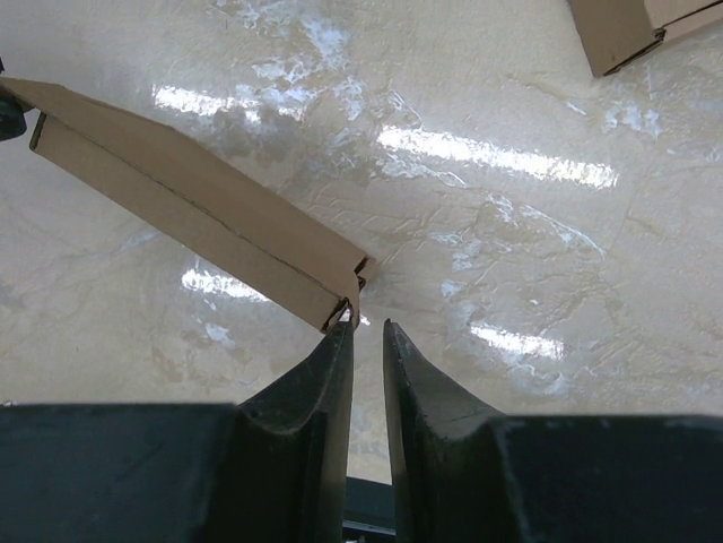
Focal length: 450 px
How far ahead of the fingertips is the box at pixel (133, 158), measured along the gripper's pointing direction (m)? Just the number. 0.05
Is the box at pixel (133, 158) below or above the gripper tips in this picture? above
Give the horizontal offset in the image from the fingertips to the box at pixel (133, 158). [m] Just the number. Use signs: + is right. -0.08
